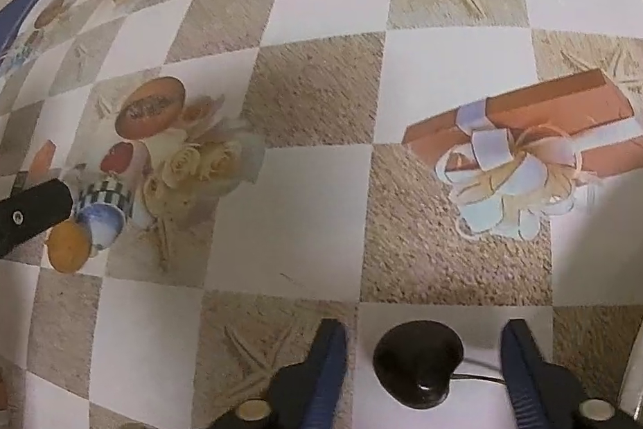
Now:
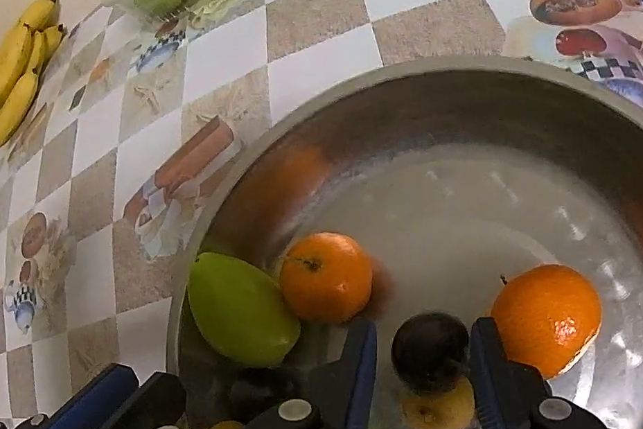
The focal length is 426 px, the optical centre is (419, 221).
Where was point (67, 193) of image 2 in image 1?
[247, 65]
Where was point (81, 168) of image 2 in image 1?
[287, 37]
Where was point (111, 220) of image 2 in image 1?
[368, 137]
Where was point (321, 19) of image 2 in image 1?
out of view
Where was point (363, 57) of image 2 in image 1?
out of view
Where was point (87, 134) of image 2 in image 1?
out of view
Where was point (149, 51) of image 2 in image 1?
out of view
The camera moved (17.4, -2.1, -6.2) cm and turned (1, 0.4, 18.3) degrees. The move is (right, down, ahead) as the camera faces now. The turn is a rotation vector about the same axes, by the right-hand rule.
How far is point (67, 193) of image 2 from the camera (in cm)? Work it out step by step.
Same point in image 1: (247, 65)
Lens distortion: too large to triangulate
Depth by eye ~ 25.1 cm
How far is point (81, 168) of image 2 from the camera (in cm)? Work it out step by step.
Same point in image 1: (287, 37)
Lens distortion: too large to triangulate
Depth by eye ~ 25.4 cm
